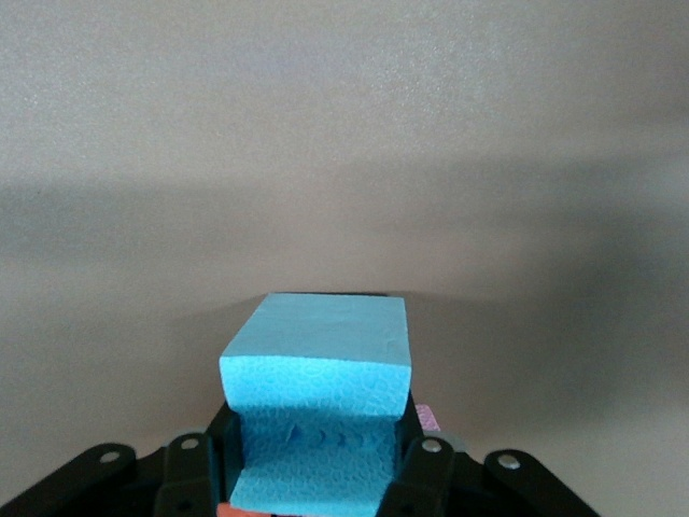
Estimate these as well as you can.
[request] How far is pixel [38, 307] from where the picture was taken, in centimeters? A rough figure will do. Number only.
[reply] 17
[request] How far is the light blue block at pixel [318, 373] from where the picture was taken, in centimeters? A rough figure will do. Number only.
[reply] 13
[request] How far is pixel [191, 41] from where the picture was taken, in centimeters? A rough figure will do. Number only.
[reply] 15
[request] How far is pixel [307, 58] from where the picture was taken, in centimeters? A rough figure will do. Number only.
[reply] 16
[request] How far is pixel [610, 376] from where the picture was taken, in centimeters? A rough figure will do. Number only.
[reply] 22
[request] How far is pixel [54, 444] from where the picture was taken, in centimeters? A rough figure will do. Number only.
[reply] 19
